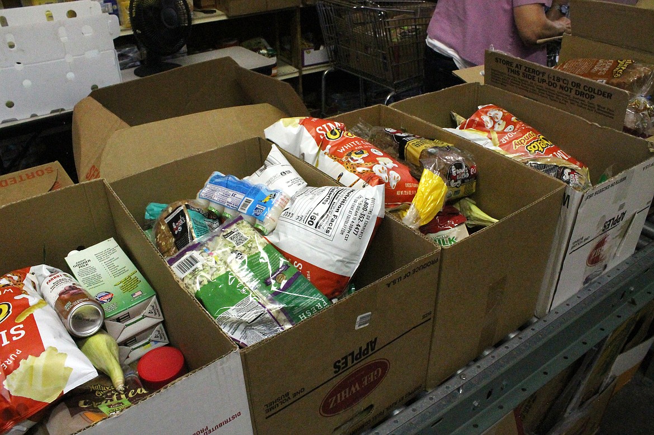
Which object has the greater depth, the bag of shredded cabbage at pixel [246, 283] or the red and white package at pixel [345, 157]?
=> The red and white package.
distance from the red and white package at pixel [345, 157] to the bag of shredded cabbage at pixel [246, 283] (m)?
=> 0.39m.
